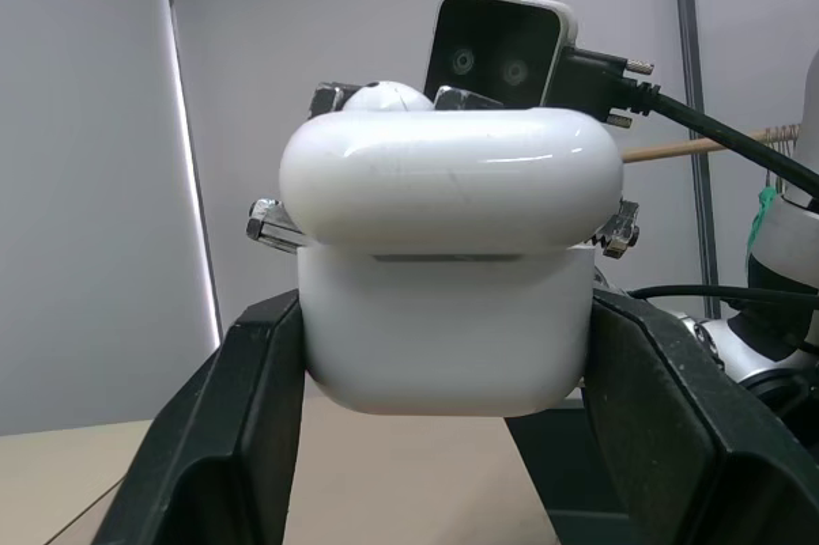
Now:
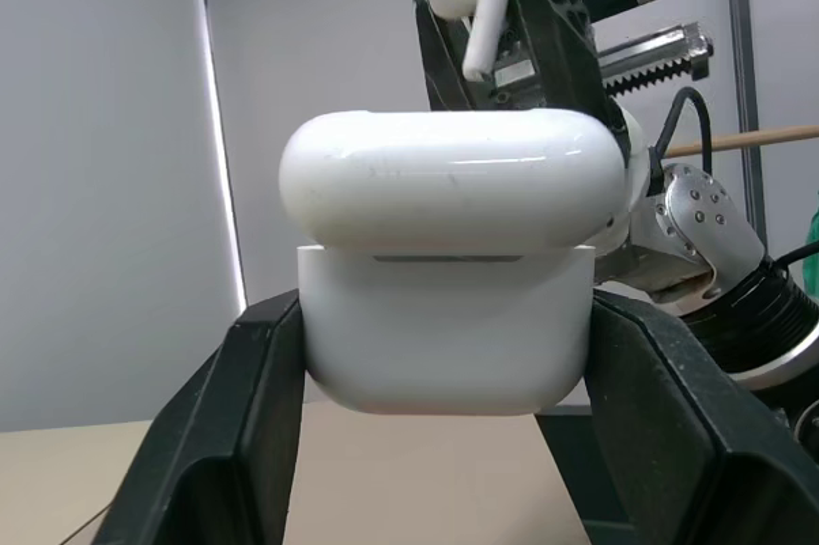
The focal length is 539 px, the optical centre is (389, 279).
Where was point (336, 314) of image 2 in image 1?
moved
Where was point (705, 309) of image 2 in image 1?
hidden
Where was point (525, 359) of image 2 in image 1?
moved
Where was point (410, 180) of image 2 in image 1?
moved
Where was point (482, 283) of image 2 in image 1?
moved
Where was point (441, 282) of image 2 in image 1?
moved
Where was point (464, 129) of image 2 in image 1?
on the gripper
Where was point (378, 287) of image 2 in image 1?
moved
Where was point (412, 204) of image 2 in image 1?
moved
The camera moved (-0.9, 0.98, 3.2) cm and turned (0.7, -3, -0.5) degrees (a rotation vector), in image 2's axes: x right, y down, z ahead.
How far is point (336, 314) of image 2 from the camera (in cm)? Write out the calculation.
Same point in image 1: it moved, so can't triangulate
Depth ≈ 8.8 cm
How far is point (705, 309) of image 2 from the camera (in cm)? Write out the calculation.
Same point in image 1: hidden, so can't triangulate
Depth ≈ 26.3 cm
